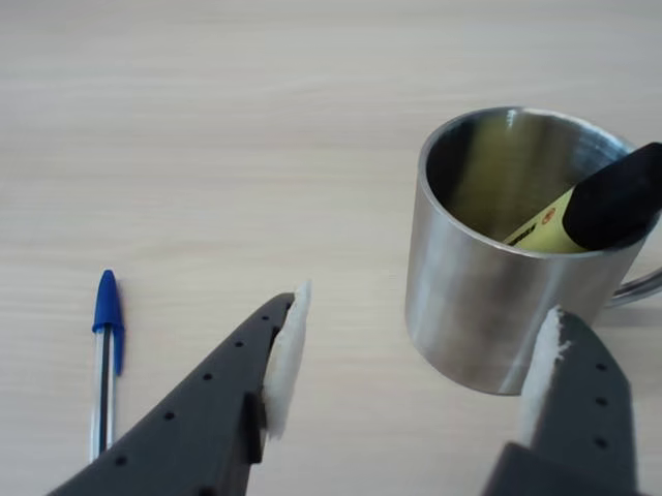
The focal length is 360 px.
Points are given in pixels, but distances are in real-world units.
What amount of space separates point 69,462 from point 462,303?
0.22 meters

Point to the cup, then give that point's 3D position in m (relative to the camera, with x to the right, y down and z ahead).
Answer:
[486,309], at (0.082, 0.017, 0.159)

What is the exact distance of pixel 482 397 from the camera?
0.20m

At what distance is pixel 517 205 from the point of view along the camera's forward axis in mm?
204

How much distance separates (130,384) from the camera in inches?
8.30

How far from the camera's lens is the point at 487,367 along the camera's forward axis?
0.610 feet

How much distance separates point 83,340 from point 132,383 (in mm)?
46

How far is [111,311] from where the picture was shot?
0.745 feet

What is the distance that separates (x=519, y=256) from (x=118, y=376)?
21.7 cm

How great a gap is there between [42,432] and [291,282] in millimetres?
164

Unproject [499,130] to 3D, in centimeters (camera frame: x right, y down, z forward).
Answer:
(9.8, -7.0, 18.0)

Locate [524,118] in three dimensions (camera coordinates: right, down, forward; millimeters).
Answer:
(108, -74, 175)

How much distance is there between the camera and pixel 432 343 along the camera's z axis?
0.656 feet

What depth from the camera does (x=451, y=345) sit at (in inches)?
7.39

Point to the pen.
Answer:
(547, 226)

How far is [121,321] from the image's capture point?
228 mm
